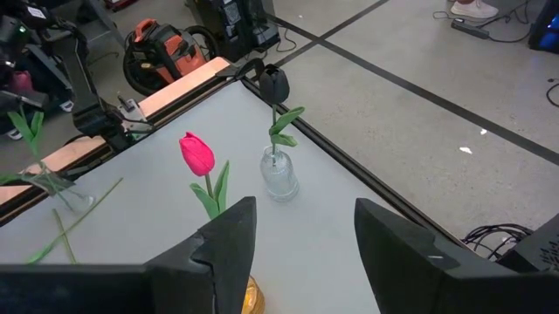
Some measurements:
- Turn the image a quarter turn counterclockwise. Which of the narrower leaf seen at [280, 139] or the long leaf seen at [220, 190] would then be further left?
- the narrower leaf
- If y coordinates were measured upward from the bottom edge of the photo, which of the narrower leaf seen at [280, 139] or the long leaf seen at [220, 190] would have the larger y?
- the narrower leaf
